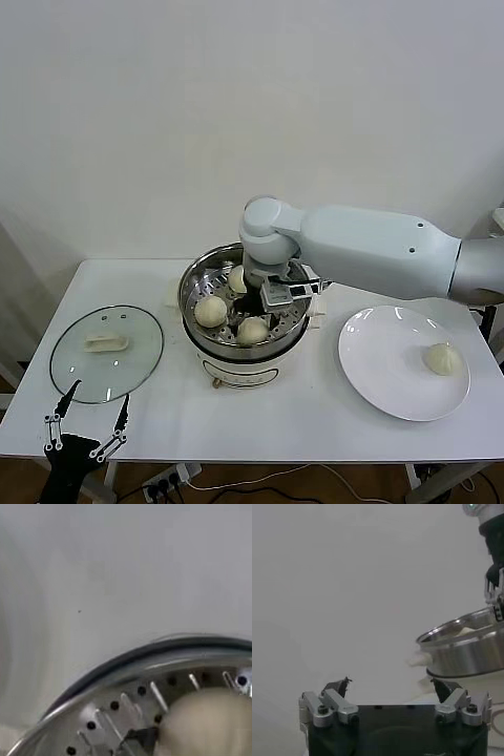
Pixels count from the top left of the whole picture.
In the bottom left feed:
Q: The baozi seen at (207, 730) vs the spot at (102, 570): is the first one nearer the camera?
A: Yes.
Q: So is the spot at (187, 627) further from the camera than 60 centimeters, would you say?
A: No.
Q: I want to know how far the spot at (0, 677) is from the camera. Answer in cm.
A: Approximately 42.8 centimeters.
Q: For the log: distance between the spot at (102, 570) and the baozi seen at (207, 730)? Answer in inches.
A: Approximately 9.2 inches.
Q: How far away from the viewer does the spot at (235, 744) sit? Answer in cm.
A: Approximately 21.1 centimeters.
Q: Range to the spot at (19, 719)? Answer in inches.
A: Approximately 16.9 inches.
